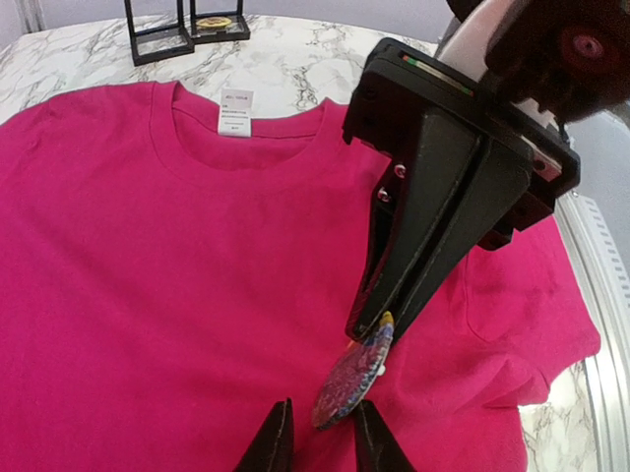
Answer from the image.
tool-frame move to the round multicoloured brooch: 8 millimeters right, 14 millimeters up, 4 millimeters forward
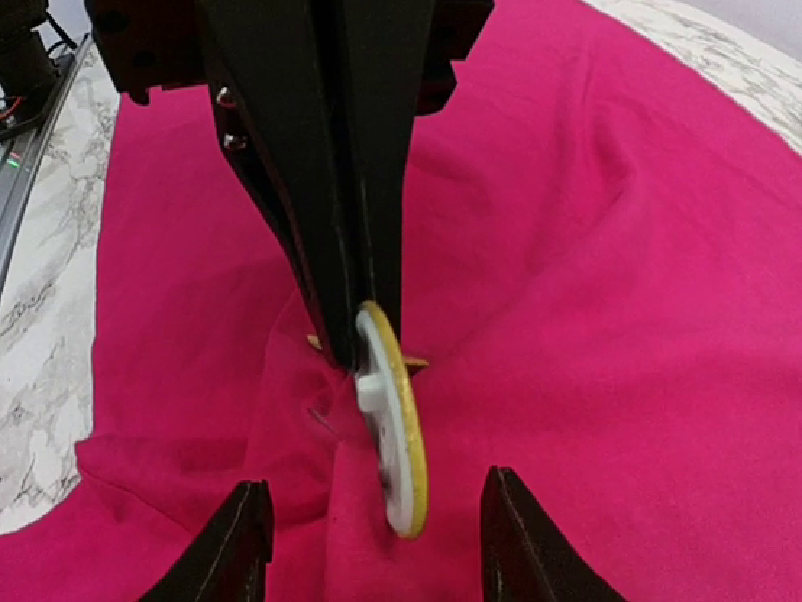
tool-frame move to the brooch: 5 millimeters right, 26 millimeters up, 6 millimeters back
